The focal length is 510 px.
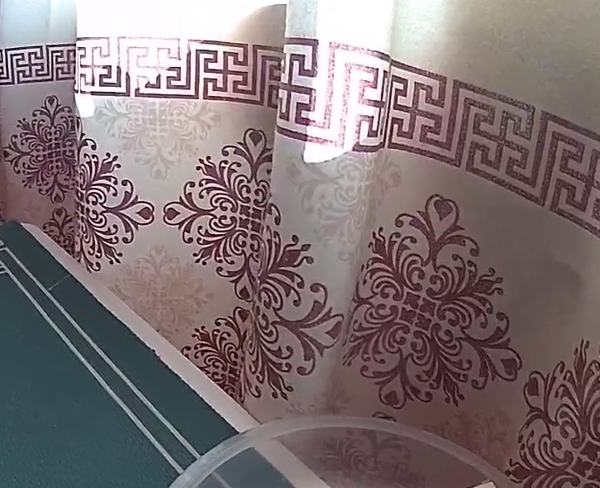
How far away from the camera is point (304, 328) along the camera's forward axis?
0.869ft

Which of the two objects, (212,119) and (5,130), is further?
(5,130)

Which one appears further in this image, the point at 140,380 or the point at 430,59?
the point at 140,380

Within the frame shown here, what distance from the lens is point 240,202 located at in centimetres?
42.4

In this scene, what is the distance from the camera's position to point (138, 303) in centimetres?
42.8

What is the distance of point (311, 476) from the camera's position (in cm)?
25.8

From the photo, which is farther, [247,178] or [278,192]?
[247,178]

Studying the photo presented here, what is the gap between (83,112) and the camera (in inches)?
14.94

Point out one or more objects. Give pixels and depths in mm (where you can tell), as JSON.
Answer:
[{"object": "clear plastic bowl", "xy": [251, 445]}, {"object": "patterned curtain", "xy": [416, 303], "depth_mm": 321}]

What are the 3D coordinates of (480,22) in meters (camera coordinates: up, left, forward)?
(0.127, -0.104, 0.254)

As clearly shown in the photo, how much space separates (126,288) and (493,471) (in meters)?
0.32

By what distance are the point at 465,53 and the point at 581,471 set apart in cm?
22.3

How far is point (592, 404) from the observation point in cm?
21.4

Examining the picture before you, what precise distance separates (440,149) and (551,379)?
139mm

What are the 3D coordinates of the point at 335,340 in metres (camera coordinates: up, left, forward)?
(-0.051, -0.019, 0.275)

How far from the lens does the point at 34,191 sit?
1.997 ft

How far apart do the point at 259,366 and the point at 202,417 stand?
4.6 centimetres

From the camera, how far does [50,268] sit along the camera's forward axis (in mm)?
407
